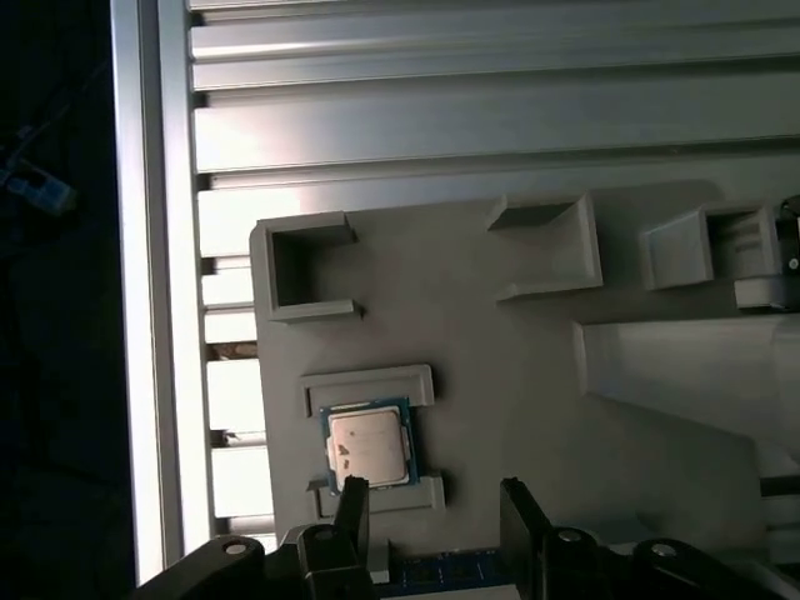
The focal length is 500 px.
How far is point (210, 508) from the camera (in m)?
0.226
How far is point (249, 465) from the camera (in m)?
0.226
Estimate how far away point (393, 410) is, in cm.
20.8
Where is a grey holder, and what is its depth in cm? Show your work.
Pixel: (284, 244)
Endpoints: (300, 217), (311, 320)
Size in pixels = √((311 - 300)² + (320 - 217)²) = 104 px
Physical size ≈ 4.0 cm
Distance from the camera = focal length · physical size / size in pixels = 500 · 4.0 / 104 = 19.2 cm
